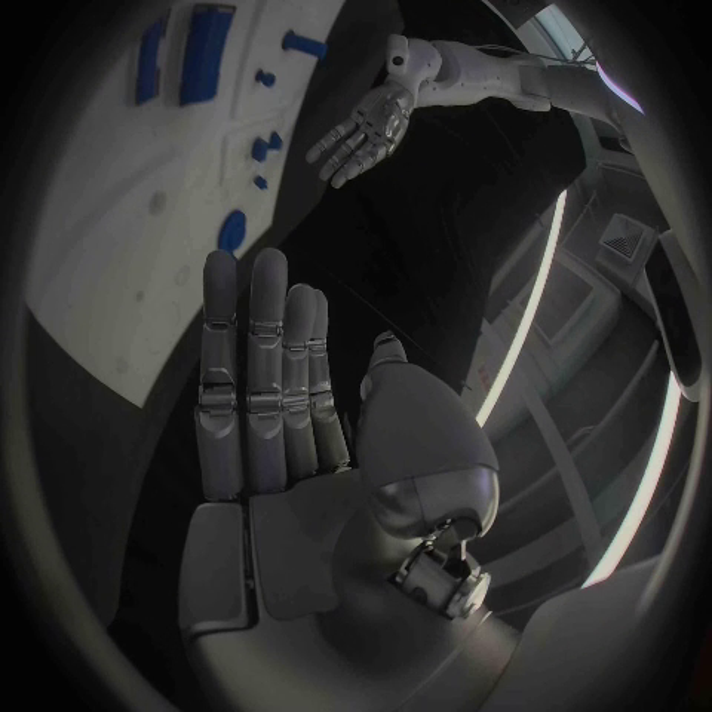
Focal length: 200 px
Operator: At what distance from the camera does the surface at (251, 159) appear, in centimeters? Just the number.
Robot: 24.2
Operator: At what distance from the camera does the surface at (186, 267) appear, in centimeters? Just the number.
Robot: 23.1
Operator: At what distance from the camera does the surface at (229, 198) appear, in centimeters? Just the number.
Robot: 24.8
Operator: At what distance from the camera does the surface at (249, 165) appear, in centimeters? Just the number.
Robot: 24.9
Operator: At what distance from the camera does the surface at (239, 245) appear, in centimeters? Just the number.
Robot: 36.7
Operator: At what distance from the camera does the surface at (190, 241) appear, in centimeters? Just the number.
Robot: 21.2
